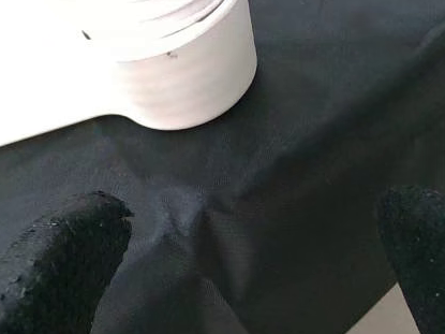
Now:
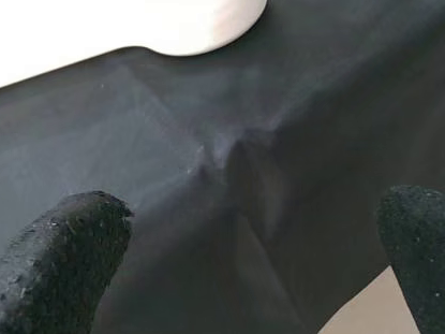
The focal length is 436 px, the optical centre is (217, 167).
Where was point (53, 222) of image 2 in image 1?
on the gripper
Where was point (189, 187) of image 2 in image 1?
[155, 255]
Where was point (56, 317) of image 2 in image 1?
on the gripper
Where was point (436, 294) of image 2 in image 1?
on the gripper
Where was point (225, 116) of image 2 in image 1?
[191, 183]
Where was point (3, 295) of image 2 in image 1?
on the gripper
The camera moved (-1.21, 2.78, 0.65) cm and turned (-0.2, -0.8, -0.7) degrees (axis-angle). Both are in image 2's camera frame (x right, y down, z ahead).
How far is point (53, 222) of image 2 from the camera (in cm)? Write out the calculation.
In image 1: it moves with the camera, so can't triangulate
Depth by eye ≈ 7.8 cm
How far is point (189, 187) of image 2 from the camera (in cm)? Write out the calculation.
In image 1: (155, 255)
Lens distortion: small
Without the rotation = (155, 255) rotated by (0.2, 0.8, 0.7) degrees = (160, 253)
Parallax in y = 253 - 187 = 66 px
Pixels from centre = 253 - 167 = 86 px
Depth = (focal length * move down - pixels from centre * move ahead) / parallax = (436 * 2.78 - 86 * 0.65) / 66 = (1212.08 - 55.9) / 66 = 1156.18 / 66 = 17.5 cm
